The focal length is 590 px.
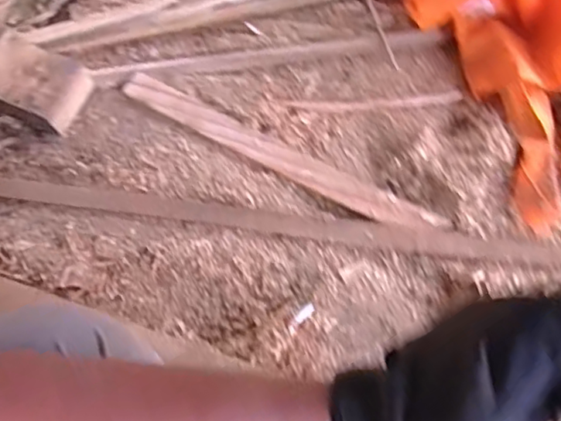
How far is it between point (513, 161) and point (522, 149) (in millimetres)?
20

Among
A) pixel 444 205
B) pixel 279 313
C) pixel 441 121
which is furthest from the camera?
pixel 441 121

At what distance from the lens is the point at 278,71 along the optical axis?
774 millimetres

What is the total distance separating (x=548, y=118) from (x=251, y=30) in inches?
15.40

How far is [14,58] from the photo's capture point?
2.333 ft

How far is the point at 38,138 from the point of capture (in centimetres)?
72.2

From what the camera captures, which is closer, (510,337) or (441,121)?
(510,337)

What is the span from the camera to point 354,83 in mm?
777

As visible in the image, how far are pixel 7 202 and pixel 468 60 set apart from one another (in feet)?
1.932

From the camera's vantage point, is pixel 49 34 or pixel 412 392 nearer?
pixel 412 392

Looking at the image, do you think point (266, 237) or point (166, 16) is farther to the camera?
point (166, 16)

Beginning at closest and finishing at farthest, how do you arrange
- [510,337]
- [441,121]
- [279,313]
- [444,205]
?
[510,337] < [279,313] < [444,205] < [441,121]

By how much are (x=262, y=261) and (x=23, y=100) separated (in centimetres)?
33.4

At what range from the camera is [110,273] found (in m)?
0.630

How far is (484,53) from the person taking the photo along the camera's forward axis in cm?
75.1

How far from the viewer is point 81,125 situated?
737mm

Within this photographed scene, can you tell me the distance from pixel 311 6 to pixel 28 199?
446 mm

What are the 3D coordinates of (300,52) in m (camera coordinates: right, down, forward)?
(0.027, -0.210, 0.787)

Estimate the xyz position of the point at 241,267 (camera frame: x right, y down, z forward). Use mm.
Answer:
(-43, 61, 642)

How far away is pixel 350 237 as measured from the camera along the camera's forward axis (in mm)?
660

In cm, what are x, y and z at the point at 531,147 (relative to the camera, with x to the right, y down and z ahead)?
(29.6, -7.4, 70.0)

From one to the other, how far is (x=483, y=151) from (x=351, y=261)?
20.8cm

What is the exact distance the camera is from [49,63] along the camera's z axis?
2.322ft
